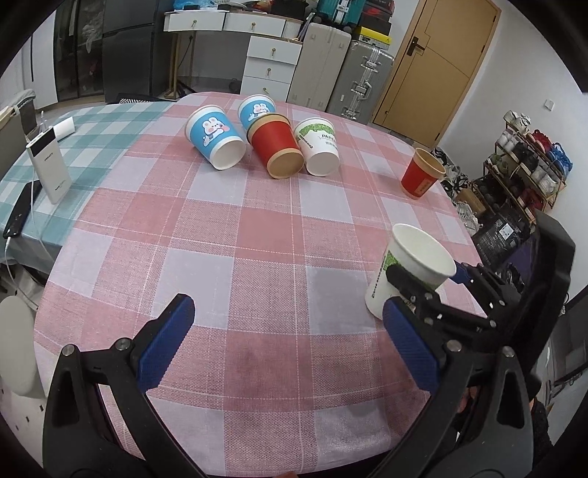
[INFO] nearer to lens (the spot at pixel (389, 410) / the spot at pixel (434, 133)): the spot at pixel (389, 410)
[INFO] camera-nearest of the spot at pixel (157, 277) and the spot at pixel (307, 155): the spot at pixel (157, 277)
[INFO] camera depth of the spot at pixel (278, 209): 29.4 cm
